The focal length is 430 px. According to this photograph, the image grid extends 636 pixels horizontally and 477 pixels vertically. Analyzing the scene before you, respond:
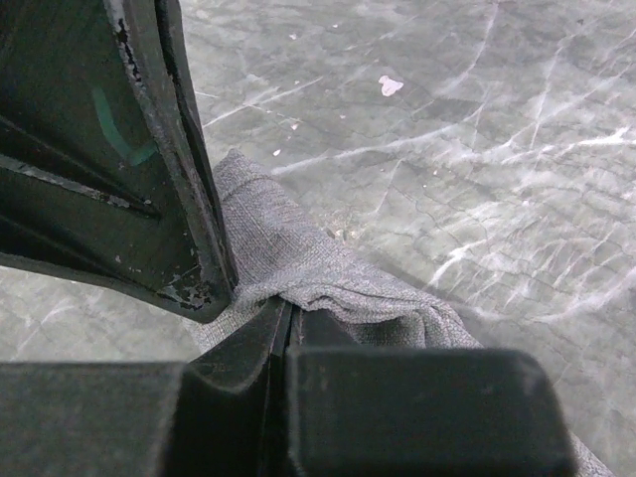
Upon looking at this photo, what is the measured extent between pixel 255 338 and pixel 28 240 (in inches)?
2.12

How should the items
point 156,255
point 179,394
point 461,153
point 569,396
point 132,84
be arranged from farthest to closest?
1. point 461,153
2. point 569,396
3. point 156,255
4. point 132,84
5. point 179,394

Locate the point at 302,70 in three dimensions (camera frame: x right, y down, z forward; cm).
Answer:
(-0.8, -8.5, 21.6)

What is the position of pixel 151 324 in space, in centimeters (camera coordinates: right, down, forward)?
(-6.6, 3.4, 17.1)

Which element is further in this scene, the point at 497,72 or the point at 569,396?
the point at 497,72

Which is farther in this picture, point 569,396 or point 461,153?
point 461,153

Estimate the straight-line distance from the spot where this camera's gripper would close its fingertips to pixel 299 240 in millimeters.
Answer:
18

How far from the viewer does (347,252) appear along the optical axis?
6.08 inches

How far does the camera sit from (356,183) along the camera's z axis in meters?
0.18

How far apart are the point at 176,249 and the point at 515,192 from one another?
13.1 centimetres

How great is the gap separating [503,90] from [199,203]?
6.08 inches

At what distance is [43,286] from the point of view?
7.36 inches

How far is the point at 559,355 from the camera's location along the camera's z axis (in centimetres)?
14.2

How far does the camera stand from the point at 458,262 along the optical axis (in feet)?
0.53

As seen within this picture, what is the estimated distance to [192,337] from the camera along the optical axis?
166mm

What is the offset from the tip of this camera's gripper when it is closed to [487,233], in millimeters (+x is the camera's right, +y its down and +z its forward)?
(71, -20, 14)

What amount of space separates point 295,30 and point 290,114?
5.8cm

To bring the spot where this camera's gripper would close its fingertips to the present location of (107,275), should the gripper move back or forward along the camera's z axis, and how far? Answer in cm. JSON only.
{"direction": "back", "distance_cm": 4.7}

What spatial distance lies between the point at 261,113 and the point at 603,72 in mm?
153

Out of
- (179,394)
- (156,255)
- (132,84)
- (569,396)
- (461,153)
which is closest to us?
(179,394)

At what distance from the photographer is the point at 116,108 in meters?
0.08

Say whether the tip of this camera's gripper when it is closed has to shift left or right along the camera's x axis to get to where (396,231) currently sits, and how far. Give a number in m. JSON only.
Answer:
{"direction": "right", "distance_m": 0.037}

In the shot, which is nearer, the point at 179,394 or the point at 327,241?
the point at 179,394

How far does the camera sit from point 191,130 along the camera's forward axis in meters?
0.10

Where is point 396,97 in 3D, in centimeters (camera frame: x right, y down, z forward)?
(3.6, -6.5, 19.8)

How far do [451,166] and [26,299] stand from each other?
191 mm

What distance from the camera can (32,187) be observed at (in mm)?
86
